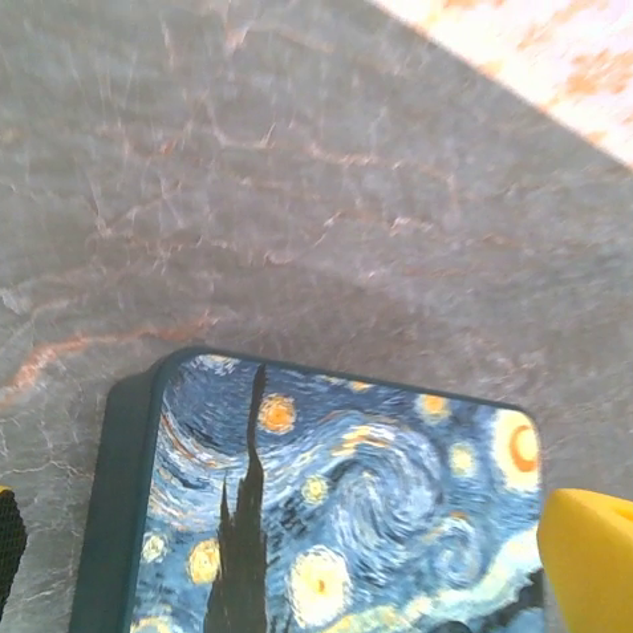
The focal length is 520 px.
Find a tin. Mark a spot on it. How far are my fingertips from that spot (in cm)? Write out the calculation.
Where the fingertips would meet: at (278, 512), depth ≈ 9.4 cm
Tin: at (332, 504), depth ≈ 16.9 cm
Ahead = object depth - fingertip depth = 16.9 - 9.4 = 7.5 cm
Right of the fingertips ≈ 1.8 cm
Down from the fingertips ≈ 2.5 cm
Total distance = sqrt(ahead^2 + right^2 + down^2) = sqrt(7.5^2 + 1.8^2 + 2.5^2) = 8.1 cm
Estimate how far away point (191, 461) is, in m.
0.149
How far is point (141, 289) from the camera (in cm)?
22.8
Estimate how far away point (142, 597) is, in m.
0.136
